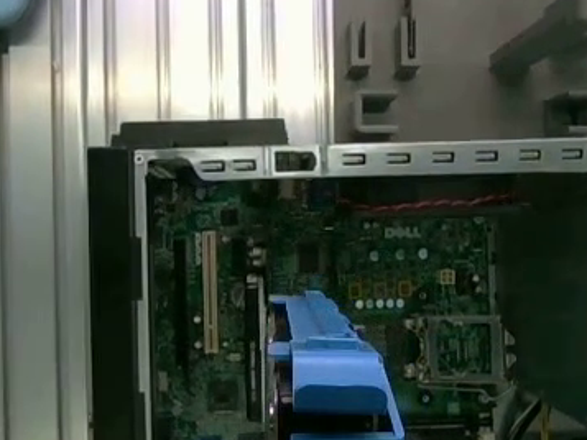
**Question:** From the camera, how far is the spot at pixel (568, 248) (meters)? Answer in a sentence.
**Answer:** The spot at pixel (568, 248) has a depth from the camera of 0.377m.

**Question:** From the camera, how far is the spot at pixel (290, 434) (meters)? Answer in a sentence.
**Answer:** The spot at pixel (290, 434) has a depth from the camera of 0.123m.

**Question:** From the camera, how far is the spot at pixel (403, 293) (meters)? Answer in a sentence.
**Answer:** The spot at pixel (403, 293) has a depth from the camera of 0.473m.

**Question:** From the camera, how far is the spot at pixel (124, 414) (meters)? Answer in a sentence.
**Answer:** The spot at pixel (124, 414) has a depth from the camera of 0.311m.

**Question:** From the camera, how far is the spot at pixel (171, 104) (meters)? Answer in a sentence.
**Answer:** The spot at pixel (171, 104) has a depth from the camera of 0.492m.

